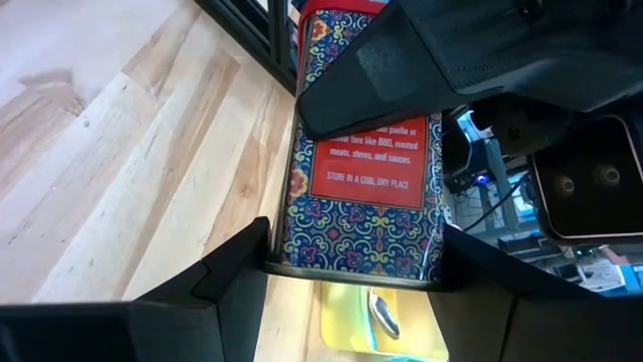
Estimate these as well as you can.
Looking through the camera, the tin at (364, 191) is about 0.083 m away.
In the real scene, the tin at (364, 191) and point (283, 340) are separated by 0.286 m, point to point.
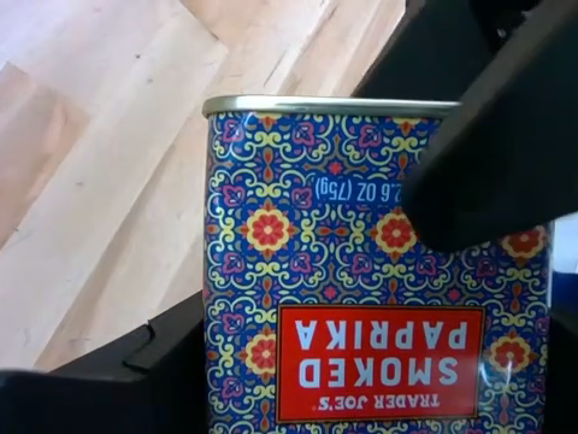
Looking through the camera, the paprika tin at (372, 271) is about 0.064 m away.
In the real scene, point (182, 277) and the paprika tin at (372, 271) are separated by 0.228 m, point to point.
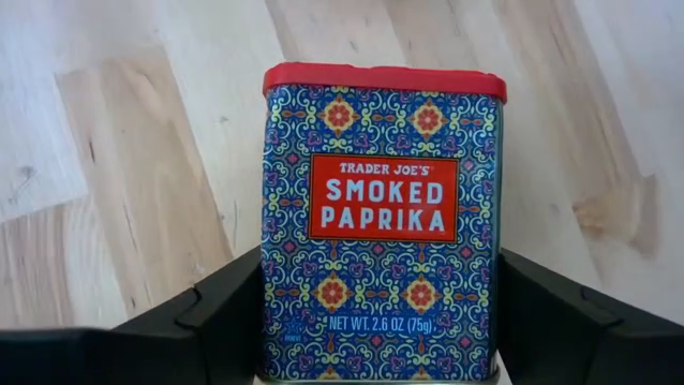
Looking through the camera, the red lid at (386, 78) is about 0.084 m away.
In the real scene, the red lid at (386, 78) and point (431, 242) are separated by 0.041 m, point to point.
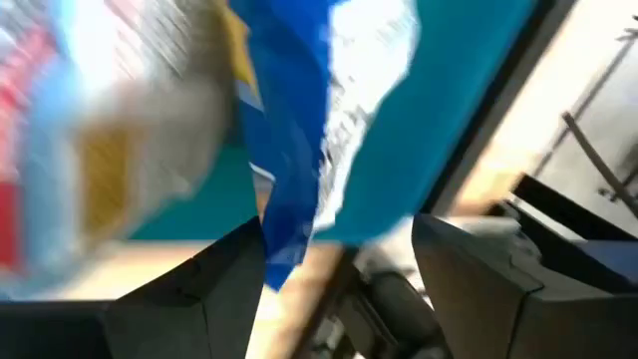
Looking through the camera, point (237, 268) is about 0.077 m away.
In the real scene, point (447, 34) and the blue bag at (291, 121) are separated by 0.127 m, point to point.
